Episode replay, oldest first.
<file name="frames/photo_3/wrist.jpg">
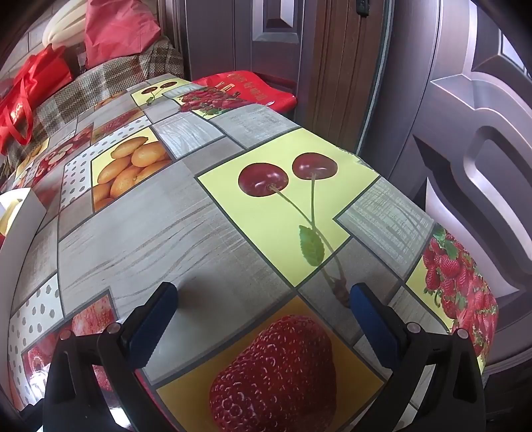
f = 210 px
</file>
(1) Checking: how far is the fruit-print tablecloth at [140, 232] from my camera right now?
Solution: ~13.4 cm
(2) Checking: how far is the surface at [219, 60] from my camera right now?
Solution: ~54.8 cm
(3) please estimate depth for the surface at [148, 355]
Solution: ~6.5 cm
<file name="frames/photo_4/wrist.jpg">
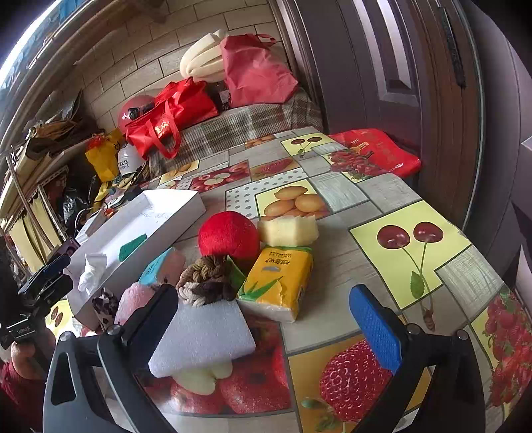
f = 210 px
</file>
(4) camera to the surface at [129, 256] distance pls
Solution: ~23.7 cm
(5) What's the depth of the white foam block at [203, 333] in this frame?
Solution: ~15.3 cm
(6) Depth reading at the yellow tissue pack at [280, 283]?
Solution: ~16.8 cm
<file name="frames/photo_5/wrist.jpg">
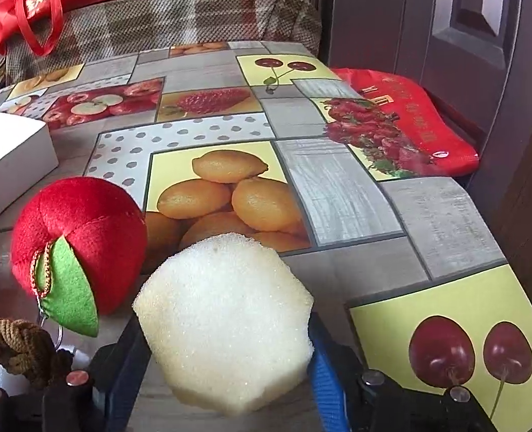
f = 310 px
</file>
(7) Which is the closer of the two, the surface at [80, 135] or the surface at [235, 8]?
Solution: the surface at [80, 135]
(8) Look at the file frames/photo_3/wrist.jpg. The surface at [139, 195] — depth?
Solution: ~15.6 cm
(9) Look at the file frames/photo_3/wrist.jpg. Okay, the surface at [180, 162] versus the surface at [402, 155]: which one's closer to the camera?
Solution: the surface at [180, 162]
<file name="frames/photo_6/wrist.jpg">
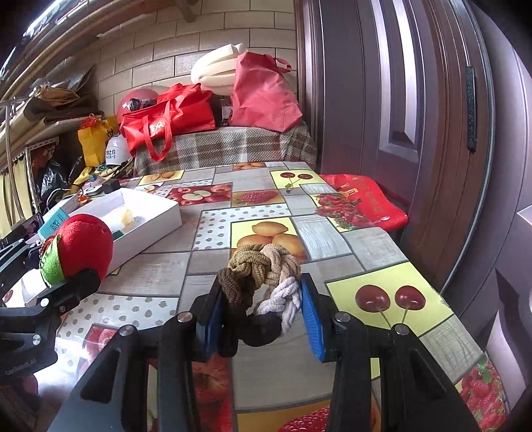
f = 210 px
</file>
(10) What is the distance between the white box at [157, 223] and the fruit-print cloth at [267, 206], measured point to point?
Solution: ~19.7 cm
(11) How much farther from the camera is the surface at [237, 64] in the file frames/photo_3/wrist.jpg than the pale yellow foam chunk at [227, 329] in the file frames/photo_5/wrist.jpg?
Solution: 48.2 cm
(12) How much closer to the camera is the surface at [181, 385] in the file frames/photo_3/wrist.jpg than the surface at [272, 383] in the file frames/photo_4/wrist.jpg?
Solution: 4.7 cm
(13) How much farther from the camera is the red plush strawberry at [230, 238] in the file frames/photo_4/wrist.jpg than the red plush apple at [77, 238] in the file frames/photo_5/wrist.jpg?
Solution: 9.3 cm
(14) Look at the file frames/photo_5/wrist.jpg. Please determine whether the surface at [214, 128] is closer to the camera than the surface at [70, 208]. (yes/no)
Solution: no
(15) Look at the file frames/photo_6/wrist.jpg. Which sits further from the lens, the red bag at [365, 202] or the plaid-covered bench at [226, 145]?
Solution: the plaid-covered bench
